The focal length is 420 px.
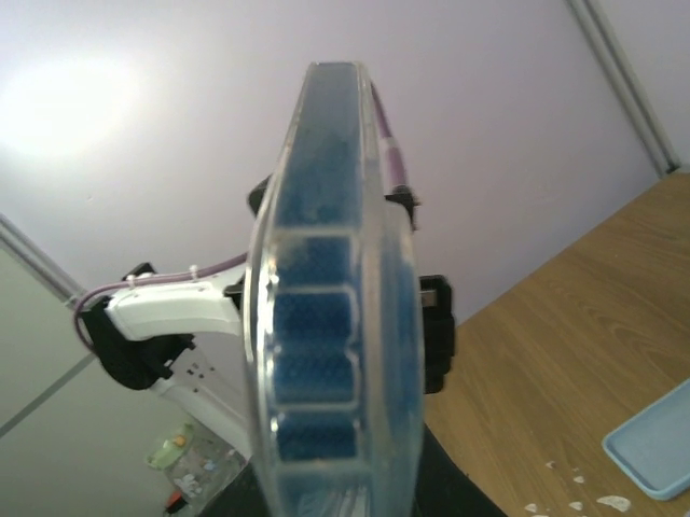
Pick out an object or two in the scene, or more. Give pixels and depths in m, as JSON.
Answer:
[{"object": "wall", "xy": [77, 108], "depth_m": 0.707}]

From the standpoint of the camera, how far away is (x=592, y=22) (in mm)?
688

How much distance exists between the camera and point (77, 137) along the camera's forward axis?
72.1 centimetres

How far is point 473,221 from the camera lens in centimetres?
79.9

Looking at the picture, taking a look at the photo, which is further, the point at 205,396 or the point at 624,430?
the point at 205,396

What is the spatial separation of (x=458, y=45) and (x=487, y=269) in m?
0.409

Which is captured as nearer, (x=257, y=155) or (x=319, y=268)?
(x=319, y=268)

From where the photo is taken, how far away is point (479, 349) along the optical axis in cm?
70.5

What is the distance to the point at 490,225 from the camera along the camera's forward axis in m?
0.803

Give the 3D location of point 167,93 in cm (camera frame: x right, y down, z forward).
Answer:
(-30.3, -28.2, 70.8)

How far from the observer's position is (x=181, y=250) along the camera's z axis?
791 mm

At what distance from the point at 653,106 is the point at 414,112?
41.3 cm

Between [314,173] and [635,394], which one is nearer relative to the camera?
[314,173]

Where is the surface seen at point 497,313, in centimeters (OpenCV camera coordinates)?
(26.8, 9.6, 74.8)

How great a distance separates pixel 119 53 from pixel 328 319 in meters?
0.813

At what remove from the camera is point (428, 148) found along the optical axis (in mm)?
758

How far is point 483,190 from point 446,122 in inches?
5.63

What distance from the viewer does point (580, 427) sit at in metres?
0.479
